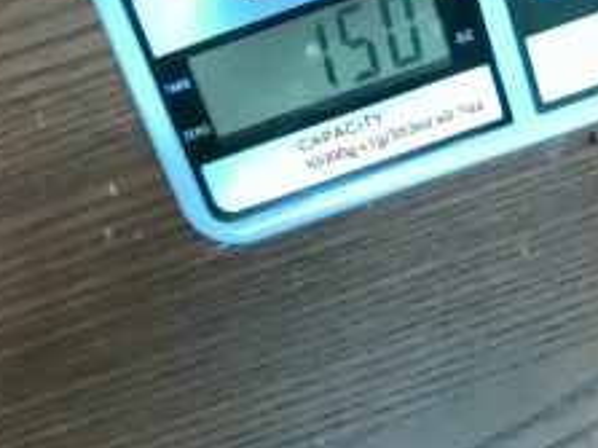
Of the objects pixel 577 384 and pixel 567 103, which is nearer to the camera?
pixel 567 103

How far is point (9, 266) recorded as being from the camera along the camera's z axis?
0.210m

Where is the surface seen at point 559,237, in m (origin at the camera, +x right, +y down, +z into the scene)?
(0.062, 0.003, 0.207)

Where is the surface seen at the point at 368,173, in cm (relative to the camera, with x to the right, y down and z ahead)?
(1.5, -1.1, 18.9)

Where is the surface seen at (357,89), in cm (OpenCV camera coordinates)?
(1.3, -2.8, 18.3)

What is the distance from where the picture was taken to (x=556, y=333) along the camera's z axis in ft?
0.697

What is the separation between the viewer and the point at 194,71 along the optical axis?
18.1 cm

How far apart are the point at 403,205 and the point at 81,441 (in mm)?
99

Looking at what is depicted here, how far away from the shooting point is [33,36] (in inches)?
7.79

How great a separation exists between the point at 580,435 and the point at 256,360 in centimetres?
8.4

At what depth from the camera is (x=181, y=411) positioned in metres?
0.218

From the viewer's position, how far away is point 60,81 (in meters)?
0.200

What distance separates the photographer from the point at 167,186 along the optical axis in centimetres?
20.5

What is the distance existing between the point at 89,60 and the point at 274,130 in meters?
0.048

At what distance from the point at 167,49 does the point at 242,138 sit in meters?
0.024

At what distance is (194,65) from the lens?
18.0 centimetres

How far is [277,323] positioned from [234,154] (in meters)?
0.047

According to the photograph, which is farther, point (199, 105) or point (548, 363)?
point (548, 363)

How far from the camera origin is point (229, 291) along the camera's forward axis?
8.30 inches

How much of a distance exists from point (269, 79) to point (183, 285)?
58mm
